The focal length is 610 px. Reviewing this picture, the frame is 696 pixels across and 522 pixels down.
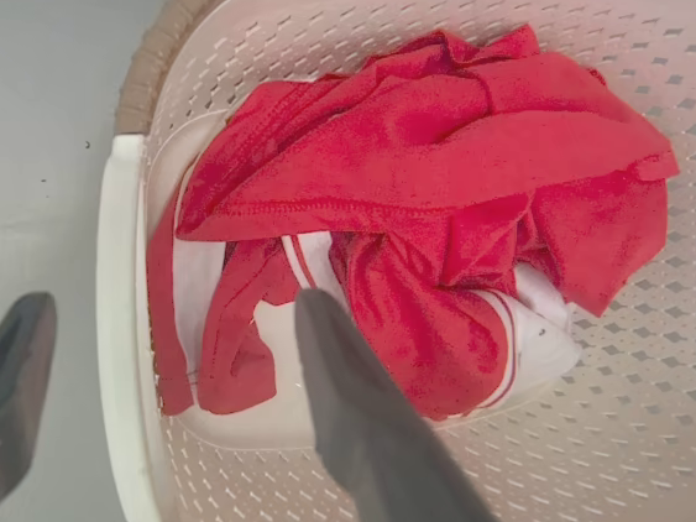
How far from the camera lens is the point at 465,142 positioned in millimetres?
286

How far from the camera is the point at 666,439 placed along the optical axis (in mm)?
354

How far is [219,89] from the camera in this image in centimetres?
26.8

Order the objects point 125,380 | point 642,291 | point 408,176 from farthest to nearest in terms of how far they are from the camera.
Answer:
point 642,291
point 408,176
point 125,380

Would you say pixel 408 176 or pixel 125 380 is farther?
pixel 408 176

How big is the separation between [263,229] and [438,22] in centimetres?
11.7

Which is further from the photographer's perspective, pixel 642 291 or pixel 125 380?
pixel 642 291

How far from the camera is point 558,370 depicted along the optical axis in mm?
378

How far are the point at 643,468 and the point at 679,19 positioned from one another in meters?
0.21

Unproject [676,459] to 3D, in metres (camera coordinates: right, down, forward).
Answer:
(0.159, 0.099, 0.343)

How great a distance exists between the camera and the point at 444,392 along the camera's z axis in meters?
0.34

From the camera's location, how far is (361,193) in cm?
28.8

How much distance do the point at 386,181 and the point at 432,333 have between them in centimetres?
8.7

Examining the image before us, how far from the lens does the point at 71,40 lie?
0.32 m

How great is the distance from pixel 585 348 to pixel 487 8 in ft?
0.69

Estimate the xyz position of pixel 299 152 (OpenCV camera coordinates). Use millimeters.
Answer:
(-23, -51, 289)

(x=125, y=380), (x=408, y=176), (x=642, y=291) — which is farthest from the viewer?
(x=642, y=291)

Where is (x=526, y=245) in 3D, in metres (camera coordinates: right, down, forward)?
(0.084, -0.007, 0.329)

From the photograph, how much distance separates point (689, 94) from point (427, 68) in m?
0.13

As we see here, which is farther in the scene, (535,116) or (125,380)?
(535,116)

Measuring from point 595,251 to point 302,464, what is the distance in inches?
7.00

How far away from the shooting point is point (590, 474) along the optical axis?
0.34 m

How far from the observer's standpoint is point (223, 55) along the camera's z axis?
0.782 feet
